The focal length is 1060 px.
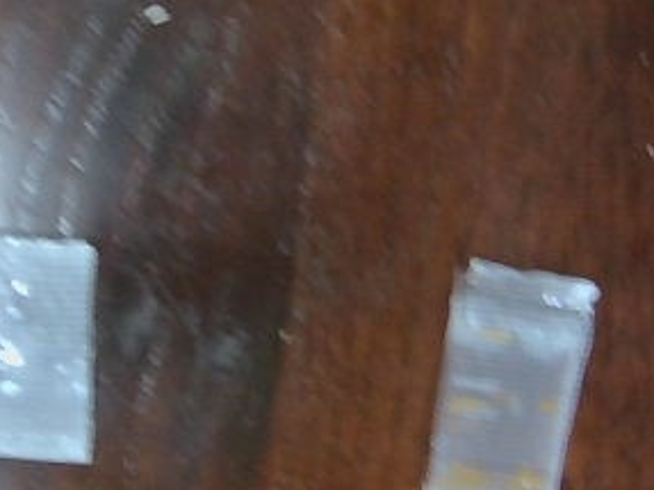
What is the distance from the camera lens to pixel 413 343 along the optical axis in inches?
10.22

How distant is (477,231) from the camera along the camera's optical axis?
0.258 metres

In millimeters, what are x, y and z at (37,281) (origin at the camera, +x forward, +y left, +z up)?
(239, 67, -8)

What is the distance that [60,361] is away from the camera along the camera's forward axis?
242 mm

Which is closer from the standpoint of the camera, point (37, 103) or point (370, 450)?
point (37, 103)

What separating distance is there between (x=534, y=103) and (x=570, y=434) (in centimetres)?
8.2

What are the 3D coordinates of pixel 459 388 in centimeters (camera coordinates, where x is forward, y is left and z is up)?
(26.3, -3.2, -3.5)

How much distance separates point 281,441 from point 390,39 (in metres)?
0.099

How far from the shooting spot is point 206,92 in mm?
241

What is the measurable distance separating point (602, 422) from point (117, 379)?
0.120 metres

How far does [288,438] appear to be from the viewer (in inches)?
10.17

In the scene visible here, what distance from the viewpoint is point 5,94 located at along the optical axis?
233mm

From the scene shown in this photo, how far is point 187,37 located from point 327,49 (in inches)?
1.27

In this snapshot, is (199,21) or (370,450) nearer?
(199,21)

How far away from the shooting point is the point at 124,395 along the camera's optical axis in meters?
0.249

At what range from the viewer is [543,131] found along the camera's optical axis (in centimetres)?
25.6

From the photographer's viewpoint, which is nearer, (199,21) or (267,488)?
(199,21)

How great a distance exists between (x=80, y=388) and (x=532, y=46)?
133 mm

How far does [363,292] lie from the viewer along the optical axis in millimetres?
255

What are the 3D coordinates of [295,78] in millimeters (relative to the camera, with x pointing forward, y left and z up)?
(244, 7, 39)

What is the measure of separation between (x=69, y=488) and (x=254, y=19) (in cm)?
12.0
